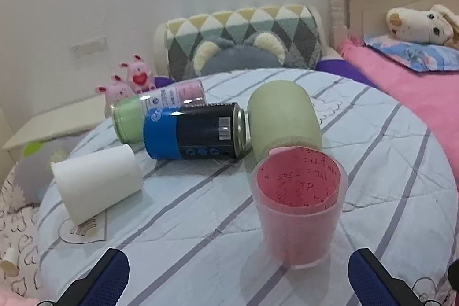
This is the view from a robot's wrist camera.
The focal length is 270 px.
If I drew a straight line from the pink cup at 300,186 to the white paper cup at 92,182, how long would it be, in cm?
18.9 centimetres
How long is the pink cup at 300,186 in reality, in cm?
8.7 centimetres
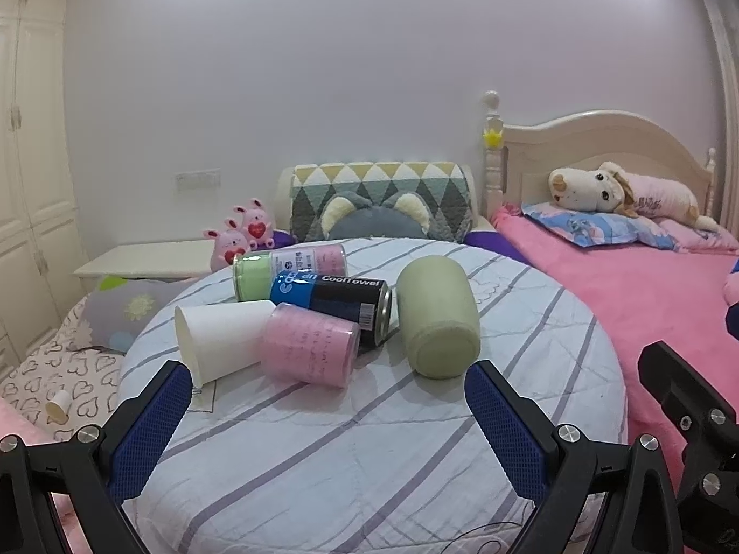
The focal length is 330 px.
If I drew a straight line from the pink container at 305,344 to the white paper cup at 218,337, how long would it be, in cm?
7.1 centimetres
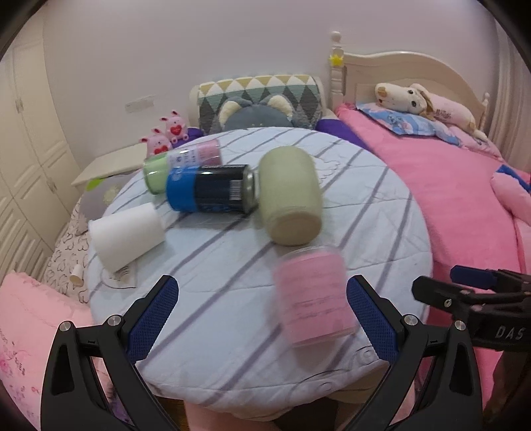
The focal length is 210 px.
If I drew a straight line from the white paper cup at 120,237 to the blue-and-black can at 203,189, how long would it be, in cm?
11.4 centimetres
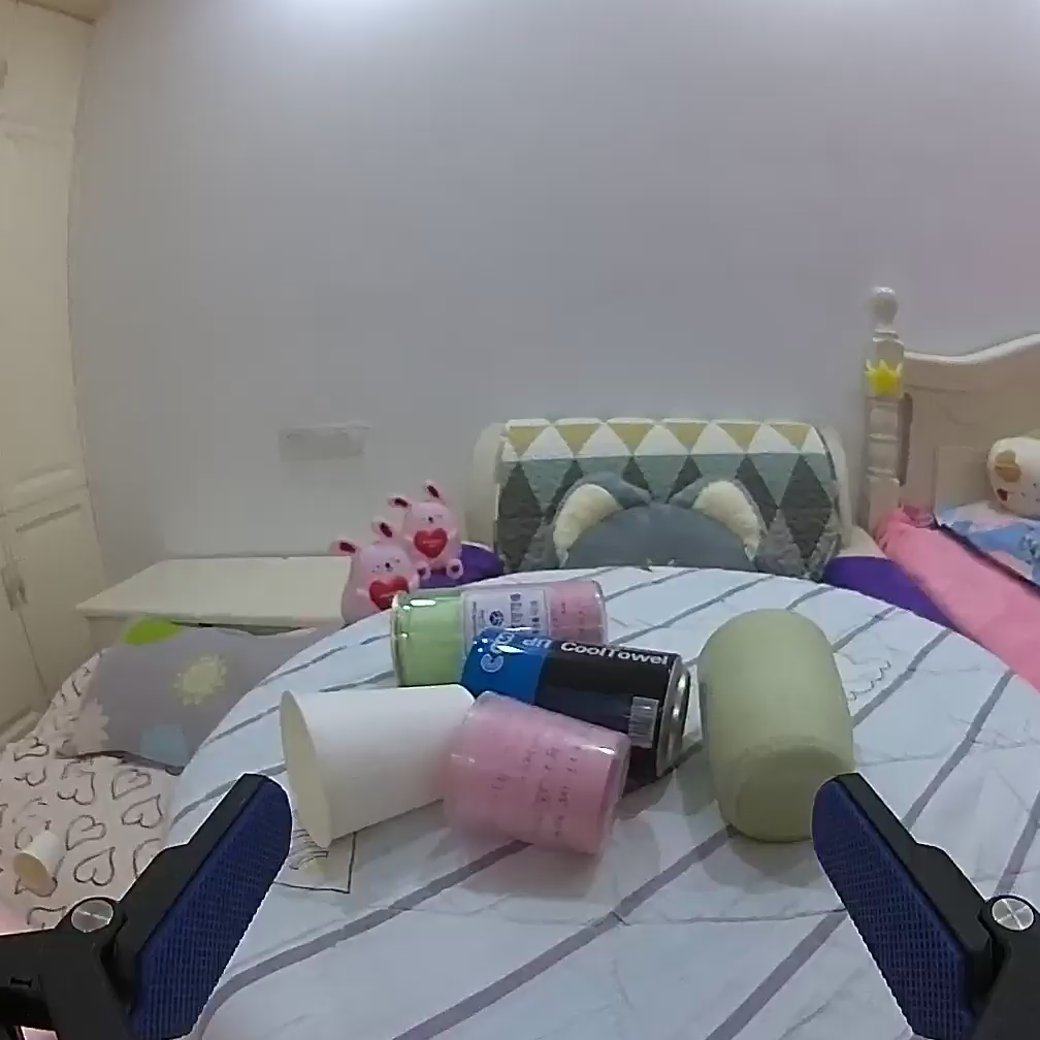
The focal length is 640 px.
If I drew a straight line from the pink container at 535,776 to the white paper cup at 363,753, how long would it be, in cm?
7.4 centimetres
